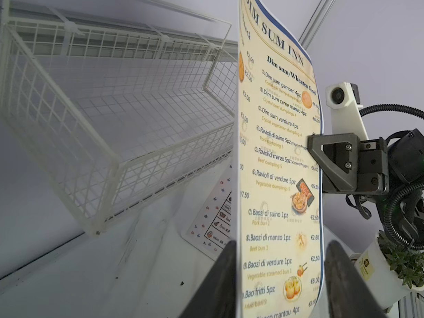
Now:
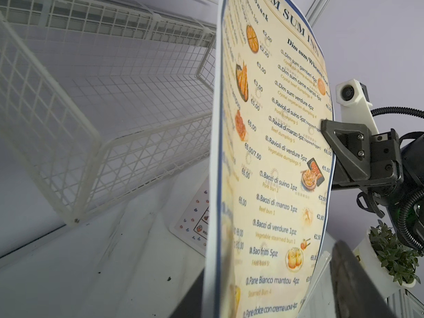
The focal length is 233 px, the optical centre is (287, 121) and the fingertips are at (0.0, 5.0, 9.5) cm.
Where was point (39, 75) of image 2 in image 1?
[63, 104]
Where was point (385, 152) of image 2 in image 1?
[372, 163]
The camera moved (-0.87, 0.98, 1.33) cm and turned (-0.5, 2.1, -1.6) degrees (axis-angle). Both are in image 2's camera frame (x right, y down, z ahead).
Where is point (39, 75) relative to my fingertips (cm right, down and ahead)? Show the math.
Match in image 1: (63, 104)
Lens distortion: small, but non-square pixels can throw off triangulation
Depth by eye ~ 14.5 cm
Right of the camera ~ -15.5 cm
Down from the camera ~ -2.7 cm
From the fingertips = (right, down, depth) - fingertips = (-15.5, -2.7, 14.5) - (0.0, 5.0, 9.5) = (-15.5, -7.7, 5.0) cm
Would the fingertips close on that exact spot? no
